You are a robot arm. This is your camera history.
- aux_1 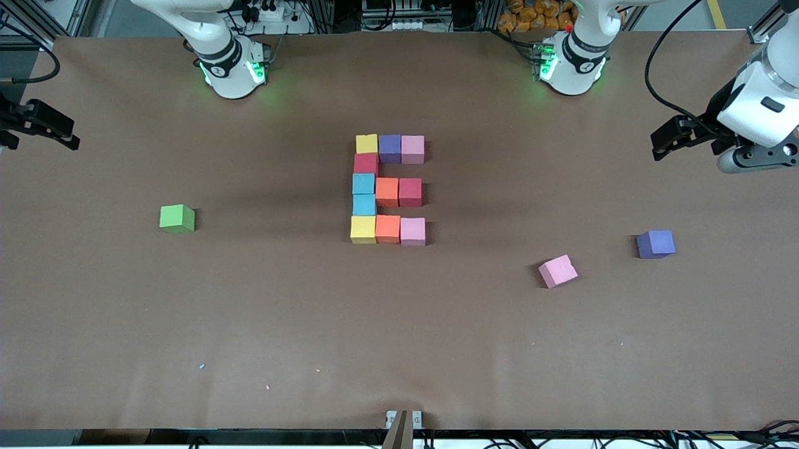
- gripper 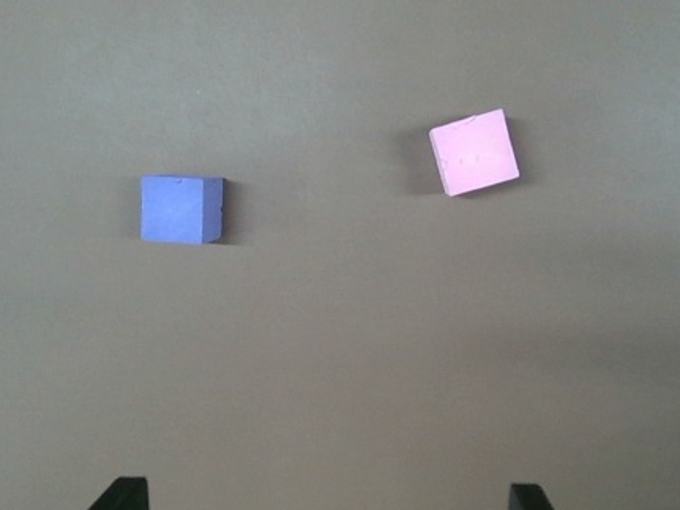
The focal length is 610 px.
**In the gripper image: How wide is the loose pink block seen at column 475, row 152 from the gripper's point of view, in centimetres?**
6.5

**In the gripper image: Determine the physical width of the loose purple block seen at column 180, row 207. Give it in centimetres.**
7.5

